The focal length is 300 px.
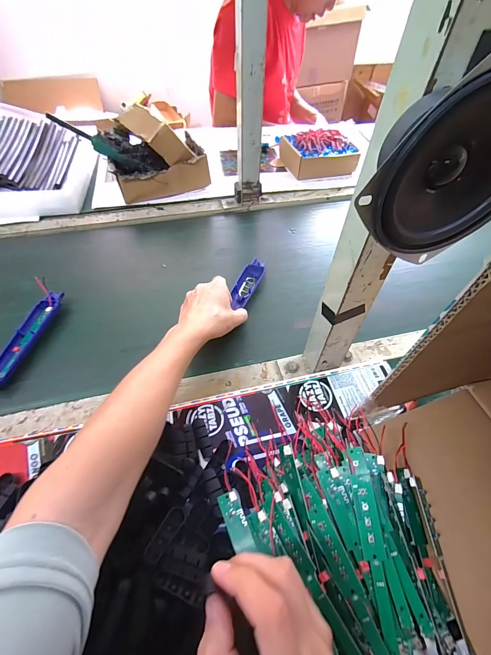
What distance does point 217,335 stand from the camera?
400 mm

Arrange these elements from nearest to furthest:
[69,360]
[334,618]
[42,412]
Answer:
[334,618] < [42,412] < [69,360]

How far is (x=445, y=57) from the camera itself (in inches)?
6.40

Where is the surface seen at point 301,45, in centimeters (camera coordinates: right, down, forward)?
(19.1, -96.0, 105.9)

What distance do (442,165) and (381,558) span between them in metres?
0.311

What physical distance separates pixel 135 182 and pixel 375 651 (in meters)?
0.780

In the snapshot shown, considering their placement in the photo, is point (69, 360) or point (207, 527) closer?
point (207, 527)

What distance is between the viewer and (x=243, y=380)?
0.429 meters

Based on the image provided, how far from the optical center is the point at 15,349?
1.457 feet

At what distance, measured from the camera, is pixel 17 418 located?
0.391m

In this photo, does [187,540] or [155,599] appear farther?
[187,540]

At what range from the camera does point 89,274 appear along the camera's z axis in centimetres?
53.6

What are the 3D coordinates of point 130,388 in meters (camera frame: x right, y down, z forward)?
(-0.103, 0.055, 0.272)

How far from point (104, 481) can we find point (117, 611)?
4.82 inches

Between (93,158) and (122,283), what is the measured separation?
20.59 inches

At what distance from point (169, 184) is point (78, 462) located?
61.6 centimetres

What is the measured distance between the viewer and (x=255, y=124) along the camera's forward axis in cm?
58.2

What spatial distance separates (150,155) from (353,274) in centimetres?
60.6

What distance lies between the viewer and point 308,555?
0.887 ft

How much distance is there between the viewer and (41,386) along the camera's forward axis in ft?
1.425

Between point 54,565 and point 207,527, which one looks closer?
point 54,565

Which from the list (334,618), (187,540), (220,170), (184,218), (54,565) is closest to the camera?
(54,565)

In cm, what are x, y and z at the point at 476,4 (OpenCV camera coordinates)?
(11.1, -15.5, 14.9)
